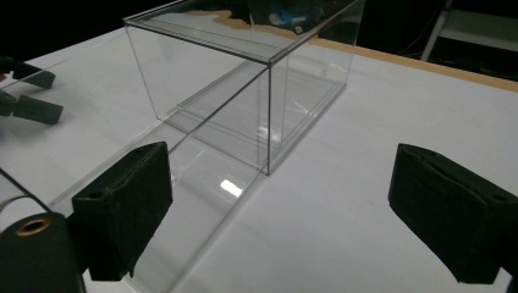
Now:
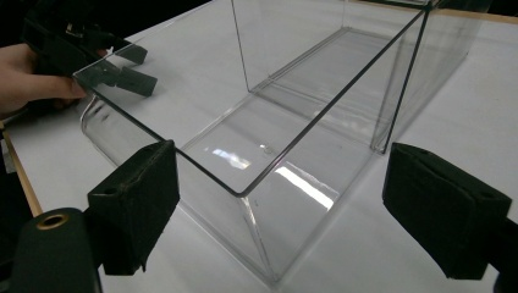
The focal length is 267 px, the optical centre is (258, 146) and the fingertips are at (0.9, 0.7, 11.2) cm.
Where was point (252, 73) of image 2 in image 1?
[159, 103]
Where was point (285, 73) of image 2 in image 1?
[193, 101]
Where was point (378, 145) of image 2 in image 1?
[263, 167]
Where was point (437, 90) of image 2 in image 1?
[321, 116]
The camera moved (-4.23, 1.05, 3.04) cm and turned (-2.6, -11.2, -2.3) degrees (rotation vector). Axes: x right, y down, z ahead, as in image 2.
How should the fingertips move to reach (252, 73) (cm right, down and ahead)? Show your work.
Same point in image 1: (159, 103)
Lens distortion: small
With the camera's turn undone = (159, 103) rotated by (2.6, 11.2, 2.3) degrees = (216, 90)
Parallax in x = 216 − 252 = -36 px
Pixels from centre = 216 − 258 = -42 px
Depth = (focal length × move right − pixels from centre × move ahead) ÷ parallax = (267 × (-4.23) − (-42) × 3.04) ÷ (-36) = (-1129.41 − (-127.68)) ÷ (-36) = -1001.73 ÷ (-36) = 27.8 cm
Right of the camera = (x − centre x) × depth ÷ focal length = (252 − 258) × 27.8 ÷ 267 = -0.6 cm
Down from the camera = (y − centre y) × depth ÷ focal length = (73 − 146) × 27.8 ÷ 267 = -7.6 cm
From the fingertips = (right, down, depth) − fingertips = (-0.6, -7.6, 27.8) − (0.9, 0.7, 11.2) = (-1.5, -8.3, 16.6) cm
Between the fingers? no
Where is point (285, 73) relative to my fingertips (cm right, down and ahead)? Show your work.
Same point in image 1: (193, 101)
Lens distortion: small
With the camera's turn undone = (193, 101) rotated by (2.6, 11.2, 2.3) degrees = (248, 88)
Parallax in x = 248 − 285 = -37 px
Pixels from centre = 248 − 258 = -10 px
Depth = (focal length × move right − pixels from centre × move ahead) ÷ parallax = (267 × (-4.23) − (-10) × 3.04) ÷ (-37) = (-1129.41 − (-30.4)) ÷ (-37) = -1099.01 ÷ (-37) = 29.7 cm
Right of the camera = (x − centre x) × depth ÷ focal length = (285 − 258) × 29.7 ÷ 267 = 3.0 cm
Down from the camera = (y − centre y) × depth ÷ focal length = (73 − 146) × 29.7 ÷ 267 = -8.1 cm
From the fingertips = (right, down, depth) − fingertips = (3.0, -8.1, 29.7) − (0.9, 0.7, 11.2) = (2.1, -8.8, 18.5) cm
Between the fingers? no
